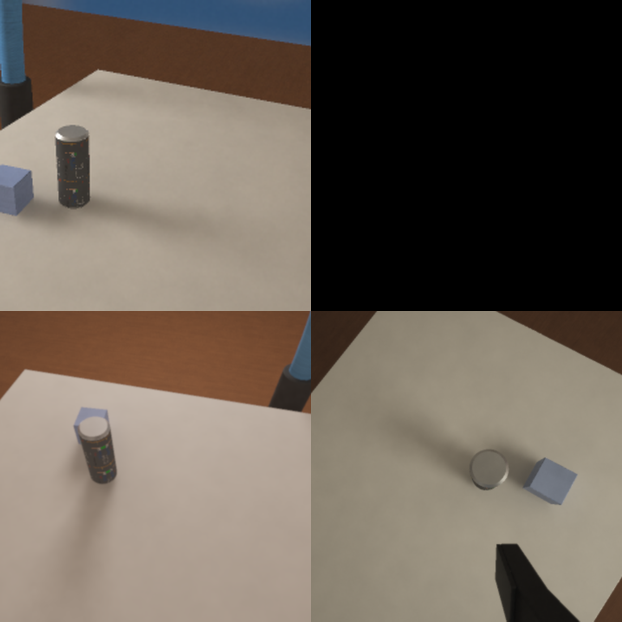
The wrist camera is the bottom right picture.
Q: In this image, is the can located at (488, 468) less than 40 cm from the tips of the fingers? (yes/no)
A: yes
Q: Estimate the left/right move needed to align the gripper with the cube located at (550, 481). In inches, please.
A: 7.2 in to the right or so.
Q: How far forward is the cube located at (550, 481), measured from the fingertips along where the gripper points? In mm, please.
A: 274 mm.
